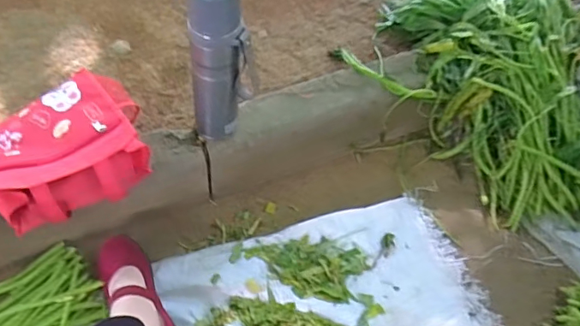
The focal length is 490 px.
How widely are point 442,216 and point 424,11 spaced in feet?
1.243

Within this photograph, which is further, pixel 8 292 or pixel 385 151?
pixel 385 151

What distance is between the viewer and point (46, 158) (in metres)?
0.699

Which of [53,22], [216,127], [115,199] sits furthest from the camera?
[53,22]

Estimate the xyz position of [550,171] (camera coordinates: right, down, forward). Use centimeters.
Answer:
(44.8, 2.2, 95.9)

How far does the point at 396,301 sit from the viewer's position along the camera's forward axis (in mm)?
858

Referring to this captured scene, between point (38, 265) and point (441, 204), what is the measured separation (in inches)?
29.55

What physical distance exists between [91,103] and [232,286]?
0.384 meters

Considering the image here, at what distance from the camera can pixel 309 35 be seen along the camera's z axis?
106.3cm

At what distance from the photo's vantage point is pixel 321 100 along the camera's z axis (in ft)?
2.915

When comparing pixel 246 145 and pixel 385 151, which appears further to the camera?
pixel 385 151

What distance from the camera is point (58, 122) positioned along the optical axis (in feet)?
2.475

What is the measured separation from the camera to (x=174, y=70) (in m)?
0.975

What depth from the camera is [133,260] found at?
30.97 inches

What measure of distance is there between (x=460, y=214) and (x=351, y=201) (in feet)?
0.649

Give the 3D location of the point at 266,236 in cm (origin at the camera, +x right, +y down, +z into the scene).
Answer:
(-4.5, 13.5, 88.9)

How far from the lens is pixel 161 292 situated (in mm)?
798

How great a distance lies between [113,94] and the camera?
2.703 feet

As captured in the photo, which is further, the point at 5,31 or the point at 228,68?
the point at 5,31

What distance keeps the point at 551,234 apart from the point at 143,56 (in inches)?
32.81

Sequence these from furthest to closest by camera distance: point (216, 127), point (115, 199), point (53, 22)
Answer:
point (53, 22)
point (216, 127)
point (115, 199)

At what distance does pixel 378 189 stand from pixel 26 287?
2.202 ft

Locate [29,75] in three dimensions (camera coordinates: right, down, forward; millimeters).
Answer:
(-516, -175, 926)
